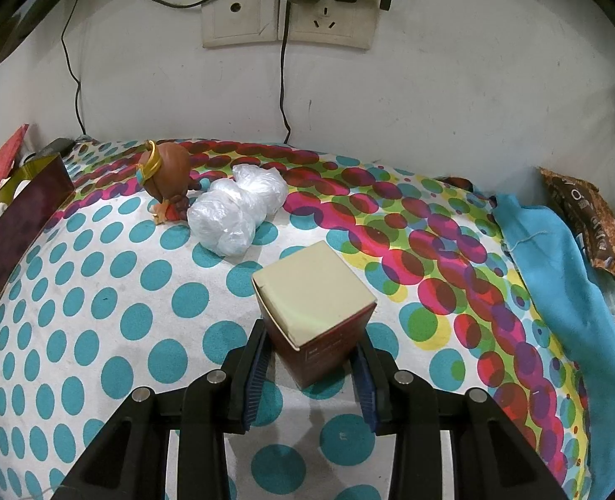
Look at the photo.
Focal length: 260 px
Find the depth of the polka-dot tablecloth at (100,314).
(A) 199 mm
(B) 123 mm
B
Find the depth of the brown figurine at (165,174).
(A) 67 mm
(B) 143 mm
B
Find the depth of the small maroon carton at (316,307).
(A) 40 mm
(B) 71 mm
B
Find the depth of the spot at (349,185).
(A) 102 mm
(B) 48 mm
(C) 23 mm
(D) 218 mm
D
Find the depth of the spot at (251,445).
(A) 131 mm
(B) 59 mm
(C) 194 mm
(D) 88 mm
D
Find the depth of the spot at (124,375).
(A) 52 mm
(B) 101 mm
B
